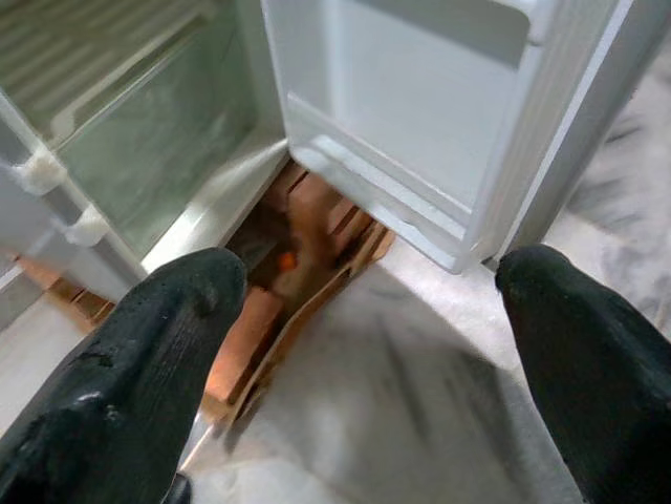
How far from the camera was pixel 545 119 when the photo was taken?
1.215ft

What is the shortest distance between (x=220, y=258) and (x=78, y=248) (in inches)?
16.63

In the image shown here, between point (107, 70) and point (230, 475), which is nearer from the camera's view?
point (107, 70)

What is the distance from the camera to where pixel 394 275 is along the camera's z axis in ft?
2.985

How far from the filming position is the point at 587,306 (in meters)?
0.072

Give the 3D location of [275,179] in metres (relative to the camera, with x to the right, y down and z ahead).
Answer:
(-0.109, -0.128, 0.778)

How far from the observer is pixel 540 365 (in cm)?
8.5

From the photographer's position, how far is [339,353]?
0.828 m

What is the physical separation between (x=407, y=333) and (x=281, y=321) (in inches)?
9.90

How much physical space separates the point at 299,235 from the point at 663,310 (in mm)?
753

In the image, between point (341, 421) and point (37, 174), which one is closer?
point (37, 174)

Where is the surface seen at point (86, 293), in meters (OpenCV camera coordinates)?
(-0.441, 0.080, 0.750)

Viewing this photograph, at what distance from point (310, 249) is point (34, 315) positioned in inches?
23.23

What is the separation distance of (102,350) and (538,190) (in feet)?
1.568

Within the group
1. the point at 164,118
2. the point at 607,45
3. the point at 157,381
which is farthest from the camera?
the point at 164,118

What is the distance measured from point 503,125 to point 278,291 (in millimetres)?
618

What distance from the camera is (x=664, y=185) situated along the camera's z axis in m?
1.012

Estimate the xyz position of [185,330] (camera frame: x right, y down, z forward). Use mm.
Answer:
(-26, 14, 72)

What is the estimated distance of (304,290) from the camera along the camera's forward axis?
0.887 meters

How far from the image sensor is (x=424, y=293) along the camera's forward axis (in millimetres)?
887

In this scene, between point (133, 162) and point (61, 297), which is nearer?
point (133, 162)

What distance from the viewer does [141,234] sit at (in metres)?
0.626

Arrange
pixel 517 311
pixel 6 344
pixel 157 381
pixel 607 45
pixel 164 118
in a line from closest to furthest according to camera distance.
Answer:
1. pixel 157 381
2. pixel 517 311
3. pixel 607 45
4. pixel 164 118
5. pixel 6 344
